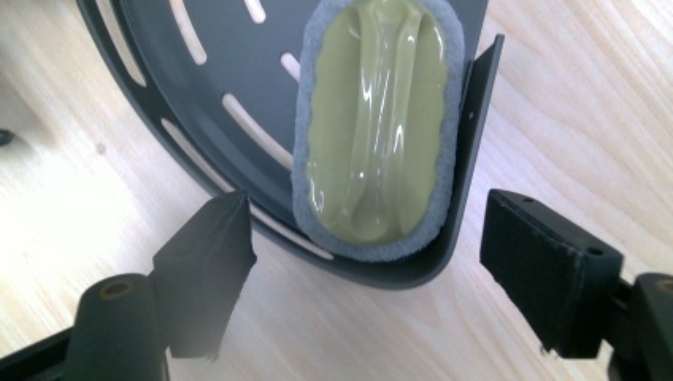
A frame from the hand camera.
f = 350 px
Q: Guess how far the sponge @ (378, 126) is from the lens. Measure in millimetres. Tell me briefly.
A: In camera coordinates, the sponge @ (378, 126) has a depth of 150 mm.
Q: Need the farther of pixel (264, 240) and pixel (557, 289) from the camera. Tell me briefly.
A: Of the pair pixel (264, 240) and pixel (557, 289), the one farther out is pixel (264, 240).
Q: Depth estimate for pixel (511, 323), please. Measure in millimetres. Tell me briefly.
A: From the viewpoint of this photo, pixel (511, 323) is 199 mm away.
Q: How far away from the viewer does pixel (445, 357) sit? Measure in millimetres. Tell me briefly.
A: Pixel (445, 357) appears at a camera distance of 203 mm.
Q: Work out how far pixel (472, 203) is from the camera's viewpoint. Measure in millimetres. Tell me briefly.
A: Pixel (472, 203) appears at a camera distance of 194 mm.
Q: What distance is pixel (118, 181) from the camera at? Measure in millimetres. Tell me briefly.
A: The depth of pixel (118, 181) is 204 mm.
